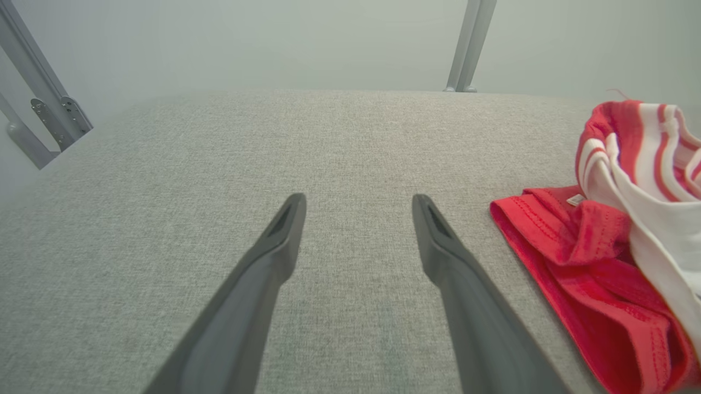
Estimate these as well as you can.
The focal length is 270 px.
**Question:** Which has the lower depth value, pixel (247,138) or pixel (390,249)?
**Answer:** pixel (390,249)

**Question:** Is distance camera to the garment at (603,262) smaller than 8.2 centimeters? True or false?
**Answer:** false

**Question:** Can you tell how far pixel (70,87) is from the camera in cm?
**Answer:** 57.2

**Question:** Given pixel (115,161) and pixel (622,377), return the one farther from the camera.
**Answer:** pixel (115,161)

